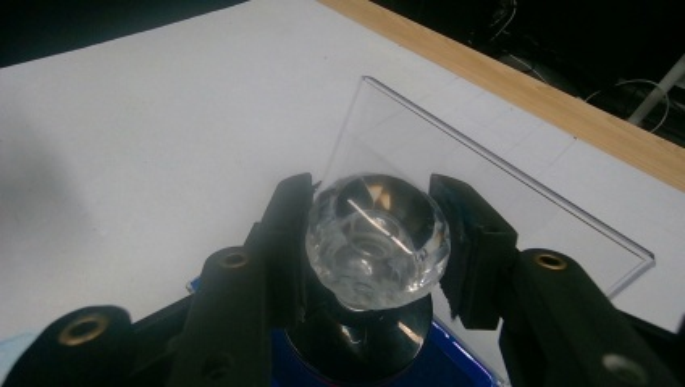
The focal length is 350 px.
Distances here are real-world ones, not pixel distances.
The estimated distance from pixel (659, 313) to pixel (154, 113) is 37.2 centimeters.
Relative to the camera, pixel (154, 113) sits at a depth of 28.8 centimeters.
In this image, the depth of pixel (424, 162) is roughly 26.5 centimeters.
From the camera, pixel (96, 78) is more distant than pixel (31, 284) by 12.6 centimeters.
